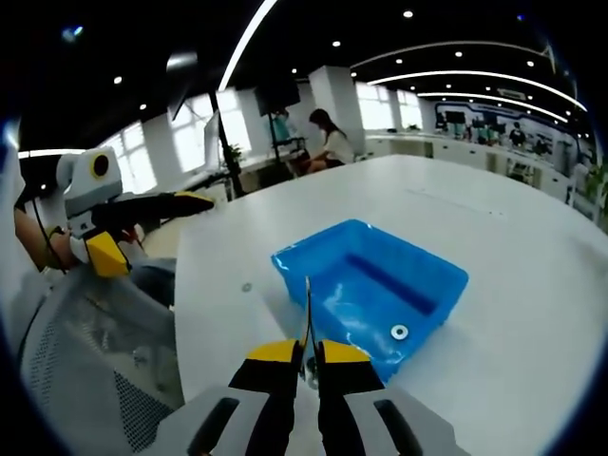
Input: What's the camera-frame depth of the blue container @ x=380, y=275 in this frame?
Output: ~22.6cm
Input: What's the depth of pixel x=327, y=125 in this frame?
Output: ~185.2cm
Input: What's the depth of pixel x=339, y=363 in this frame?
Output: ~7.5cm
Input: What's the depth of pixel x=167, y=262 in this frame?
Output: ~70.4cm
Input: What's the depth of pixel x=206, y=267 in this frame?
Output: ~32.4cm
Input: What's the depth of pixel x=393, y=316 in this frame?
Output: ~17.5cm
